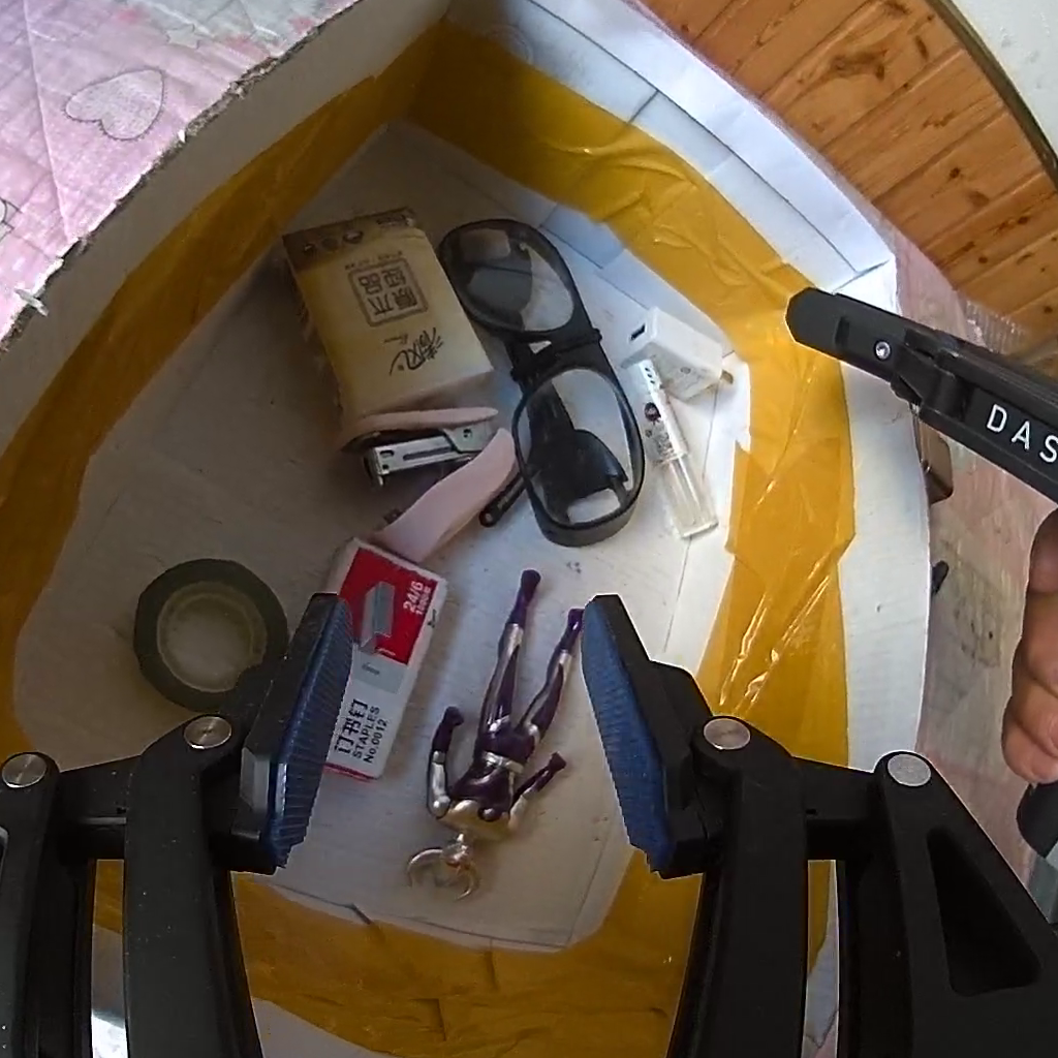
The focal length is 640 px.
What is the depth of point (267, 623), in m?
0.185
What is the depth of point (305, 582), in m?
0.202
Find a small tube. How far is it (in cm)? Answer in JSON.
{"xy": [666, 447], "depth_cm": 27.9}
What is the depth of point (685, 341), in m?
0.280
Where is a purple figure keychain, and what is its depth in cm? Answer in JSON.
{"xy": [483, 807], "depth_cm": 18.7}
